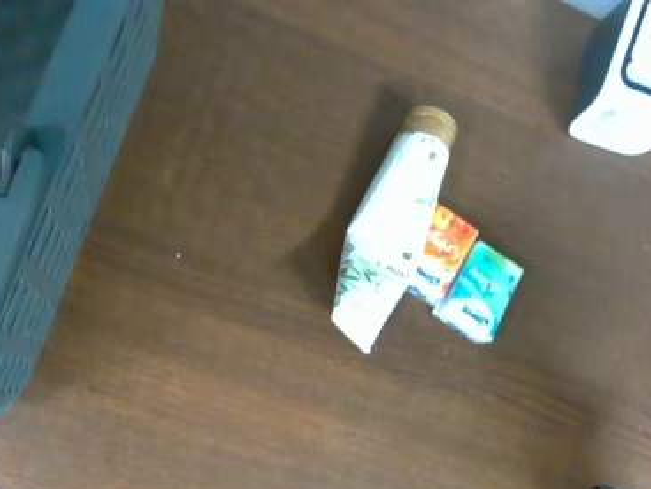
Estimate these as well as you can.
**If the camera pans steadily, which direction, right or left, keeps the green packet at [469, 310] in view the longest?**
right

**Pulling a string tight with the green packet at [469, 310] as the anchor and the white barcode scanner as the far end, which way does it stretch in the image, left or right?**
right

